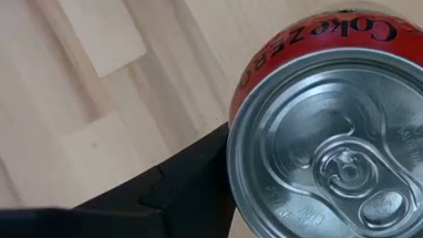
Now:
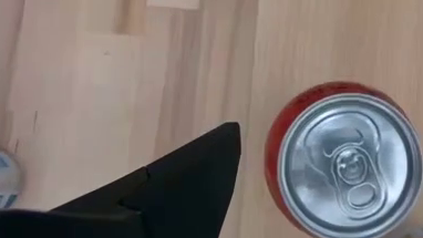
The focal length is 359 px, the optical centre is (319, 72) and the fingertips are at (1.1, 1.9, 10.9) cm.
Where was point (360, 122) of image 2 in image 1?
[340, 96]
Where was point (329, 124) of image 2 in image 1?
[292, 113]
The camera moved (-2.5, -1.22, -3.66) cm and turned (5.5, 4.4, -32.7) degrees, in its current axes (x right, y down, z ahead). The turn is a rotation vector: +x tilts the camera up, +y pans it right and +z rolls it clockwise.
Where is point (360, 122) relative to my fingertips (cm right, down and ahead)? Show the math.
Match in image 1: (340, 96)
Lens distortion: small
Corrected for the turn = (340, 96) rotated by (-5.5, -4.4, 32.7) degrees = (288, 129)
Disparity in x = 288 - 360 = -72 px
Pixels from centre = 288 - 319 = -31 px
Depth = (focal length * move right - pixels from centre * move ahead) / disparity = (359 * (-2.5) - (-31) * (-3.66)) / (-72) = (-897.5 - 113.46) / (-72) = -1010.96 / (-72) = 14.0 cm
Right of the camera = (x - centre x) * depth / focal length = (360 - 319) * 14.0 / 359 = 1.6 cm
Down from the camera = (y - centre y) * depth / focal length = (122 - 72) * 14.0 / 359 = 1.9 cm
From the fingertips = (right, down, depth) - fingertips = (1.6, 1.9, 14.0) - (1.1, 1.9, 10.9) = (0.5, 0.0, 3.1) cm
Is that point where the fingertips would close? no
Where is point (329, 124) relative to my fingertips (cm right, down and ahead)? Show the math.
Match in image 1: (292, 113)
Lens distortion: small
Corrected for the turn = (292, 113) rotated by (-5.5, -4.4, 32.7) degrees = (237, 118)
Disparity in x = 237 - 329 = -92 px
Pixels from centre = 237 - 319 = -82 px
Depth = (focal length * move right - pixels from centre * move ahead) / disparity = (359 * (-2.5) - (-82) * (-3.66)) / (-92) = (-897.5 - 300.12) / (-92) = -1197.62 / (-92) = 13.0 cm
Right of the camera = (x - centre x) * depth / focal length = (329 - 319) * 13.0 / 359 = 0.4 cm
Down from the camera = (y - centre y) * depth / focal length = (124 - 72) * 13.0 / 359 = 1.9 cm
From the fingertips = (right, down, depth) - fingertips = (0.4, 1.9, 13.0) - (1.1, 1.9, 10.9) = (-0.7, 0.0, 2.1) cm
Is that point where the fingertips would close? no
